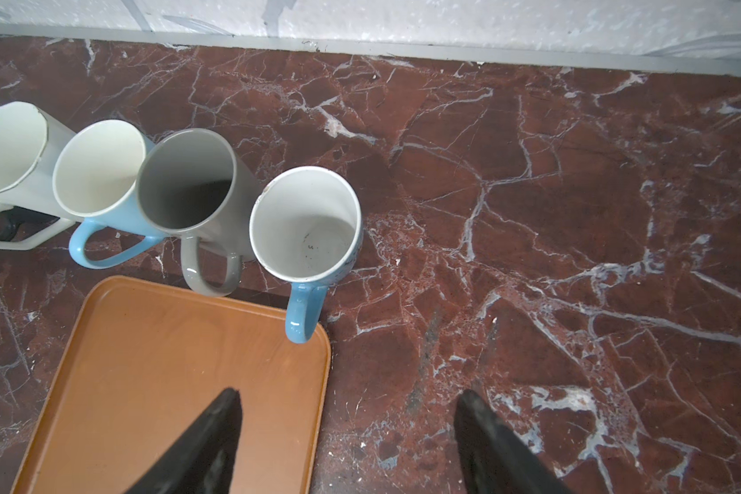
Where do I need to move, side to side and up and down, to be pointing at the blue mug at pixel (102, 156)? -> left 21.9 cm and up 2.1 cm
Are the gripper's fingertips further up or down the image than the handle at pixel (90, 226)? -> down
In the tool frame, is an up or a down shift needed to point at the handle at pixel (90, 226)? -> down
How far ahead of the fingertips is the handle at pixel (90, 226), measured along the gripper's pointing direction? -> 16.3 cm
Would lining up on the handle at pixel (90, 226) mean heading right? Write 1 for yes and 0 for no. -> 0
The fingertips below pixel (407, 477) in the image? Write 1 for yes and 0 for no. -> 0
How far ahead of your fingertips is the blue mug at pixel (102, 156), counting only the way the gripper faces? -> 21.6 cm
